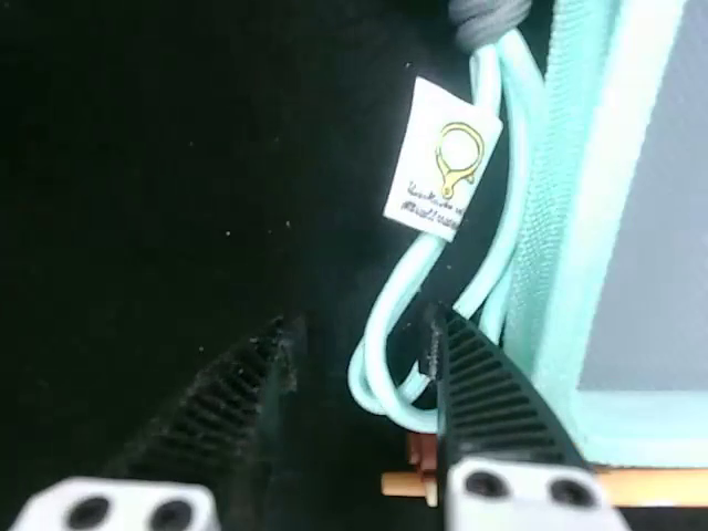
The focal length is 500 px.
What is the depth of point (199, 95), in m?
0.114
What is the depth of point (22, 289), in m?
0.121
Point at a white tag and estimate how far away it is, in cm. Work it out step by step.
Position in the image: (450, 138)
Edge pixels: (410, 226), (460, 100)
Size in the image = sqrt((460 - 410)**2 + (226 - 100)**2) = 136 px
Real size ~ 2.6 cm
Depth = focal length * real size / size in the image = 500 * 2.6 / 136 = 9.6 cm
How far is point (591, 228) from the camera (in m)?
0.088
